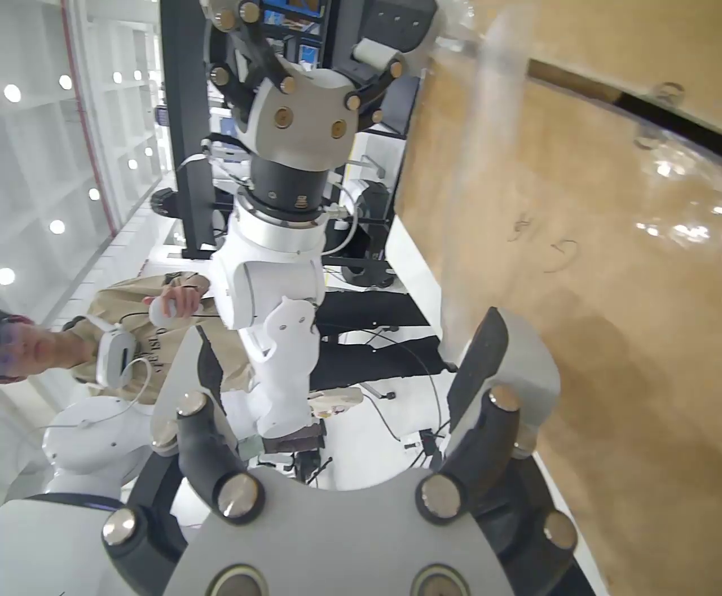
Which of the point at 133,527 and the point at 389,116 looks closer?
the point at 133,527

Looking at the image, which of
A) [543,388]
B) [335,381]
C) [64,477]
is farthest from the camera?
[335,381]

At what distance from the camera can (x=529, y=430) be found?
0.082 m

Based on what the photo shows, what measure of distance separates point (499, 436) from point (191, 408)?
8.3 cm

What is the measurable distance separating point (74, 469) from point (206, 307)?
1.748 feet

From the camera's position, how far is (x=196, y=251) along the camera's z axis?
668 mm

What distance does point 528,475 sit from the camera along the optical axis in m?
0.077

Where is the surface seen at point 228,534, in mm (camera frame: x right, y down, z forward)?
(-24, 46, 56)

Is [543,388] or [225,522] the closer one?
[225,522]

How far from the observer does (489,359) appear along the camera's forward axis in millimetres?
84

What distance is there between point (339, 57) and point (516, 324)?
88.4 cm

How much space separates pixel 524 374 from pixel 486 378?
11 millimetres

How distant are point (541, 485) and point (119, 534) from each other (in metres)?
0.109

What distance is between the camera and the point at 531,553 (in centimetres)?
6.2

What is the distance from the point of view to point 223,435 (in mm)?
76

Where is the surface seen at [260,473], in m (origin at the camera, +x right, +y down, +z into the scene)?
(-0.020, 0.039, 0.065)

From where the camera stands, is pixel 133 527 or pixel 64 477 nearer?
pixel 133 527

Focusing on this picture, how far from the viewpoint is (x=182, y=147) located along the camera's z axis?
525 mm

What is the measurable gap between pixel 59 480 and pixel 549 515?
0.532 metres

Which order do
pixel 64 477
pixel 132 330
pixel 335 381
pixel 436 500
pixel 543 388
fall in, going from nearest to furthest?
pixel 436 500 → pixel 543 388 → pixel 64 477 → pixel 132 330 → pixel 335 381

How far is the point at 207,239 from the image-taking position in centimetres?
73.5

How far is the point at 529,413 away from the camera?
0.270ft

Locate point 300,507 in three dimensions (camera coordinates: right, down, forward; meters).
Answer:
(-0.010, 0.043, 0.060)
